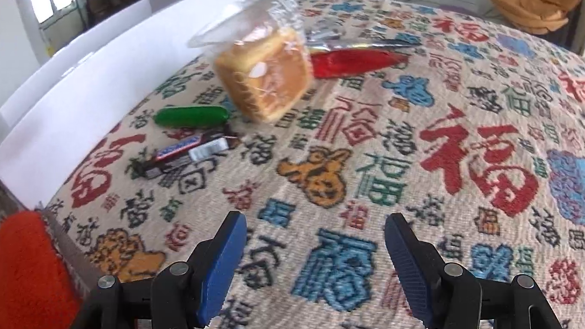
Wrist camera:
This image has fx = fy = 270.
- Tell me the width of the loaf @ <265, 76> in the real world.
- 81 mm
- distance from the loaf @ <265, 76> to the patterned cloth @ <514, 157>?
- 241 mm
